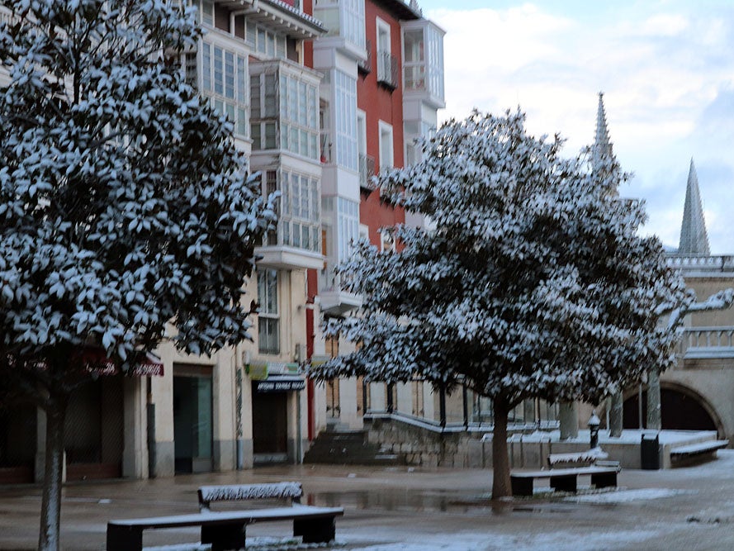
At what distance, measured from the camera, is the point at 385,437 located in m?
35.1

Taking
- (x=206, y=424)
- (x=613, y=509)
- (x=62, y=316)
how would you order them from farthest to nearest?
(x=206, y=424) → (x=613, y=509) → (x=62, y=316)

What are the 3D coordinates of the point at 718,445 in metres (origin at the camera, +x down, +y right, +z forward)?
(4.38, 9.05, 36.40)

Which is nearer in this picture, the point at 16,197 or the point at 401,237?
the point at 16,197

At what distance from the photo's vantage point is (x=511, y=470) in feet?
103

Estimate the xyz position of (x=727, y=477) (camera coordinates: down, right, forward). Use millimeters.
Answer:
(4088, 7292, 28592)

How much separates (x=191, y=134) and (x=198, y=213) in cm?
77

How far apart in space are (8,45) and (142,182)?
74.6 inches

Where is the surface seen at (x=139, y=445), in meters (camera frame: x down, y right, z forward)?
(3.69, -4.94, 30.61)

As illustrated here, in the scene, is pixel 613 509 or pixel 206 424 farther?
pixel 206 424

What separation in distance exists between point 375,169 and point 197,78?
37.0 ft

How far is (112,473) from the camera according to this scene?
3039cm

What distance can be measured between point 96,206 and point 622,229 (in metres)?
9.81

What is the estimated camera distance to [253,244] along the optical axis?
13158 millimetres

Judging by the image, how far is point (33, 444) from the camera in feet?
91.8

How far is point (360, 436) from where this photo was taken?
3594 cm

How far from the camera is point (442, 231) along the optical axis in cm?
2143

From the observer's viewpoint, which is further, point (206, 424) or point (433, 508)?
point (206, 424)

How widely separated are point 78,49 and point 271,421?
80.5 ft

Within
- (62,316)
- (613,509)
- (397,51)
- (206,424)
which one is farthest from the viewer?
(397,51)

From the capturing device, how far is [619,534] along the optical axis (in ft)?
53.7

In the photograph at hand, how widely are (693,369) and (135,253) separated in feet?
133

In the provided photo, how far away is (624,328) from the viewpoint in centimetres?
2116
